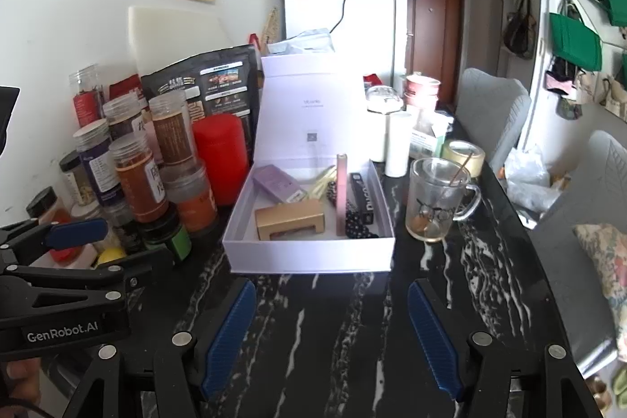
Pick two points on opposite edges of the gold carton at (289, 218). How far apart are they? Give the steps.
Actual size ≈ 10.3 cm
Edge pixels: (255, 223), (324, 214)
Apparent size = √((324 − 255)² + (223 − 214)²) = 70 px
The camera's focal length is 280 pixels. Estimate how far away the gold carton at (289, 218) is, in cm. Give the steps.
Distance = focal length × actual size / apparent size = 280 × 10.3 / 70 = 41.2 cm
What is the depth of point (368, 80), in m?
0.93
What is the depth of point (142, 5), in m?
0.36
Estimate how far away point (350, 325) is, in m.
0.30
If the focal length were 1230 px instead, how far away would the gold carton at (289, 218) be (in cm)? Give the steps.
Distance = focal length × actual size / apparent size = 1230 × 10.3 / 70 = 181.0 cm
